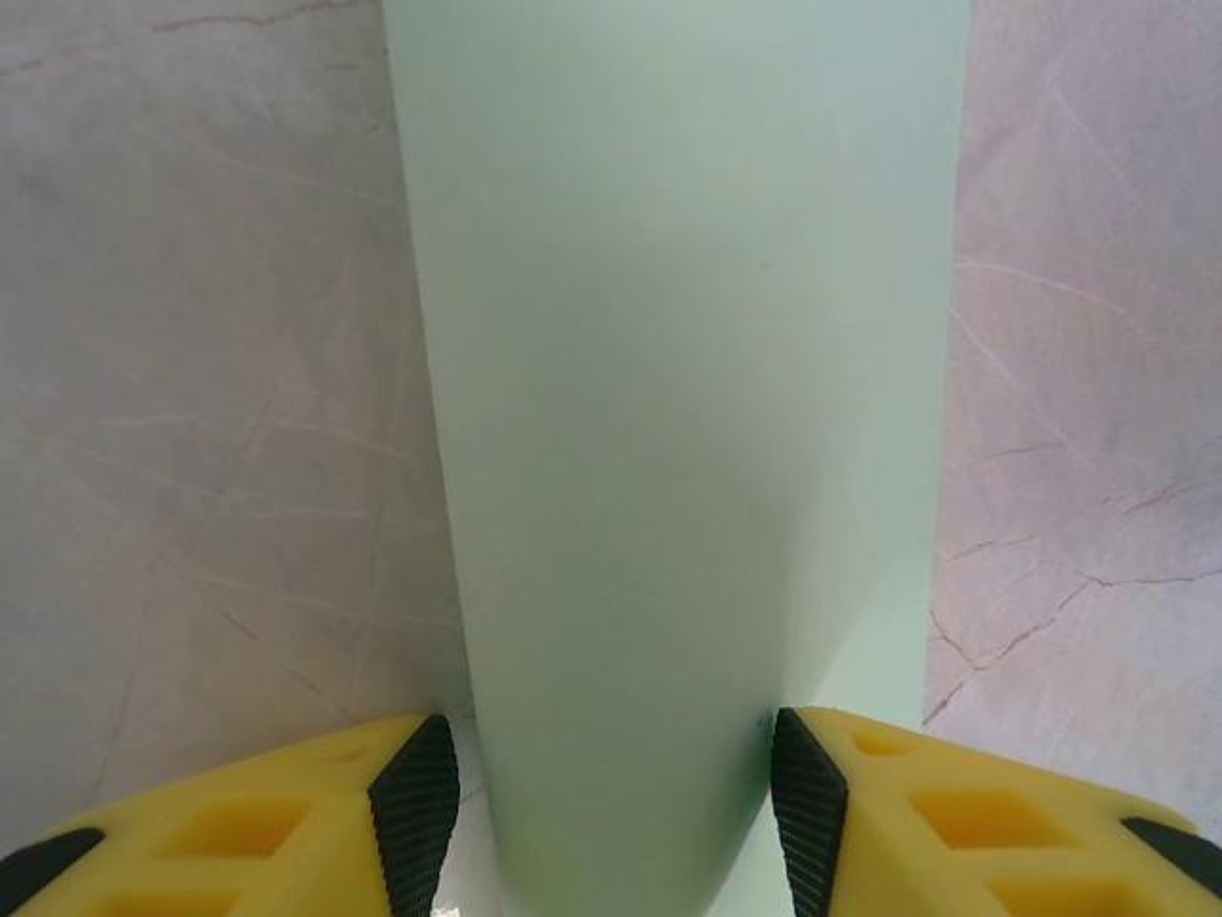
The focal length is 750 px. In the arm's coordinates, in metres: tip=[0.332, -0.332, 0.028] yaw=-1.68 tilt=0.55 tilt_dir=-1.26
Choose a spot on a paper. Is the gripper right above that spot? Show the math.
Paper: at (680, 205)
Where the gripper would land: (596, 734)
Error right in the picture ~ 0.012 m
Error up in the picture ~ 0.065 m
Picture right, in the arm's axes = (cos(yaw), sin(yaw)) = (cos(-1.68), sin(-1.68)) = (-0.109, -0.994)
Picture up, in the arm's axes = (-sin(yaw), cos(yaw)) = (0.994, -0.109)
Move = error right * picture right + error up * picture up = 0.012 * (-0.109, -0.994) + 0.065 * (0.994, -0.109) = (0.063, -0.019) m
Target = tip + move = (0.332, -0.332) + (0.063, -0.019) = (0.395, -0.351) m
Length of the move = sqrt(0.063**2 + (-0.019)**2) = 0.066 m
Lined up (within 0.02 m)? 0.066 >= 0.02, so no
